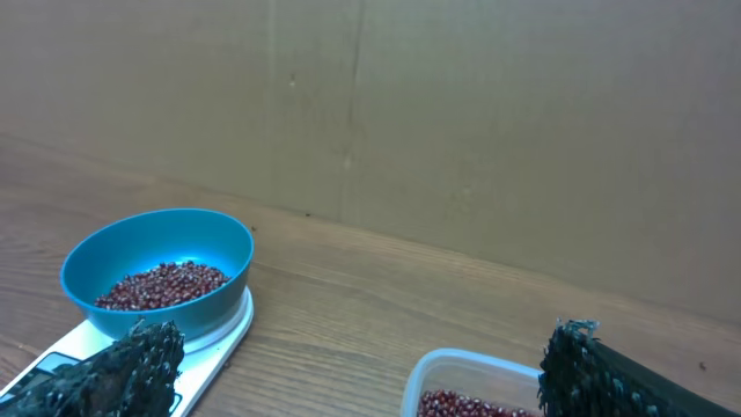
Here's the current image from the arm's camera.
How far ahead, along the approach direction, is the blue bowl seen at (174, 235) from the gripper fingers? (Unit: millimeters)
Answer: 313 millimeters
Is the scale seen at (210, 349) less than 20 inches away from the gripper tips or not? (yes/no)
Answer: Yes
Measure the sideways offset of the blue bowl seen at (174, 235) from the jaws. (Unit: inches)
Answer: 9.0 inches to the left
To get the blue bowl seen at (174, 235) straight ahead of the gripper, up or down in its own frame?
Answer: Down
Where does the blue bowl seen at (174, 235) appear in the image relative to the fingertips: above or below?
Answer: Above
